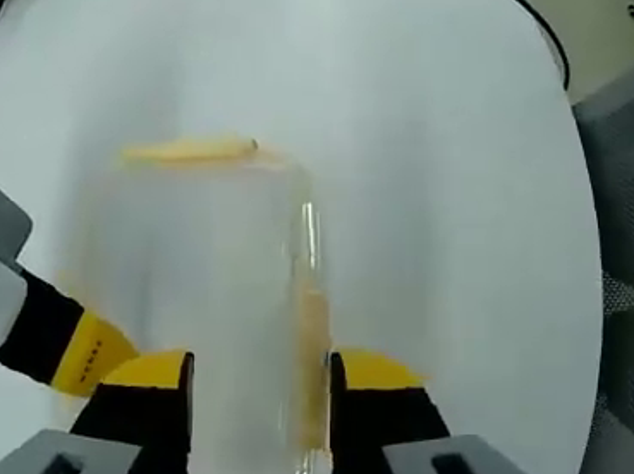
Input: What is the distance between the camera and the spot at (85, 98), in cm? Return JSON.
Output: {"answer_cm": 23.0}
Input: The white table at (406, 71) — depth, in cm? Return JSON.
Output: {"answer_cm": 21.9}
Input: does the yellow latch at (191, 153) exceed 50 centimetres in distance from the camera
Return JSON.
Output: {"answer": false}
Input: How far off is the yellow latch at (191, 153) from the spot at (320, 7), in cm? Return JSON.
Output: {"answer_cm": 14.6}
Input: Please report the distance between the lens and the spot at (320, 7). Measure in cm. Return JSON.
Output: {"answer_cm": 23.2}
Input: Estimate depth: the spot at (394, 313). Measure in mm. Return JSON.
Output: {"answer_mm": 196}
